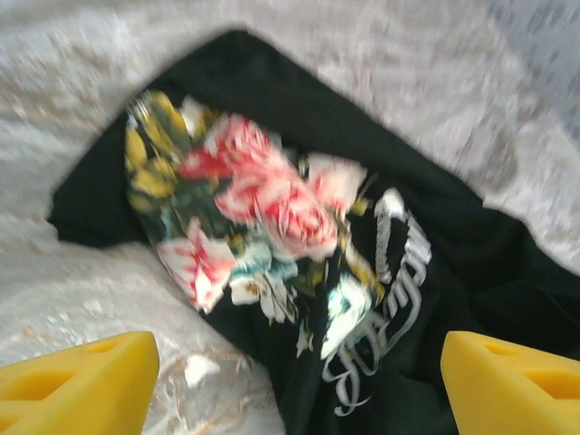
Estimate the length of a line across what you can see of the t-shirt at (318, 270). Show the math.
Physical size ≈ 18.6 cm
Edge pixels: (248, 353), (419, 153)
Size in the image = sqrt((419 - 248)^2 + (353 - 153)^2) = 263 px
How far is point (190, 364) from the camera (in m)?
0.224
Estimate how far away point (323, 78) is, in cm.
35.1
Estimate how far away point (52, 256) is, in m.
0.214
